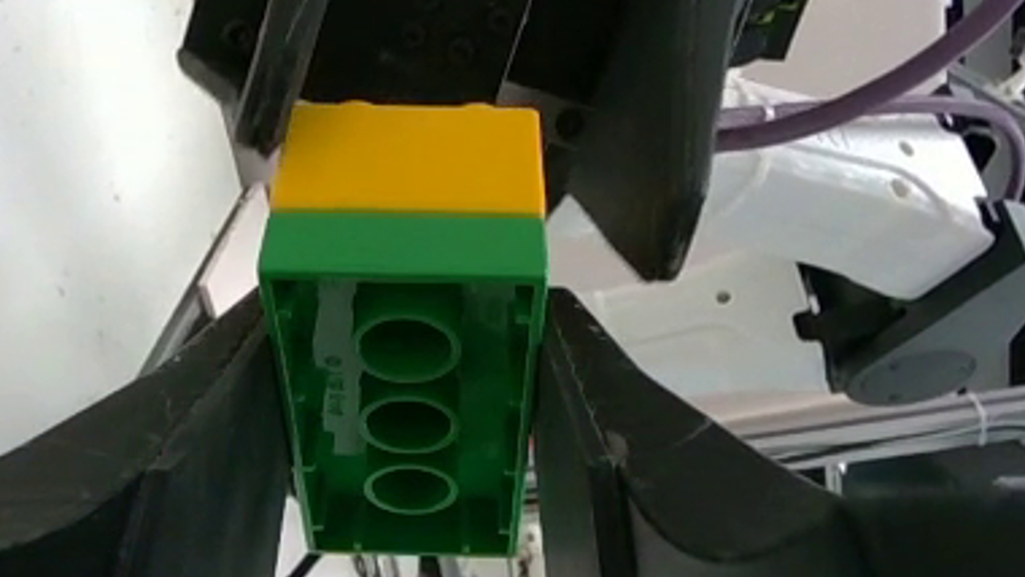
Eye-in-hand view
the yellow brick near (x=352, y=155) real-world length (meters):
0.03
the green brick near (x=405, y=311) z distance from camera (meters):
0.12
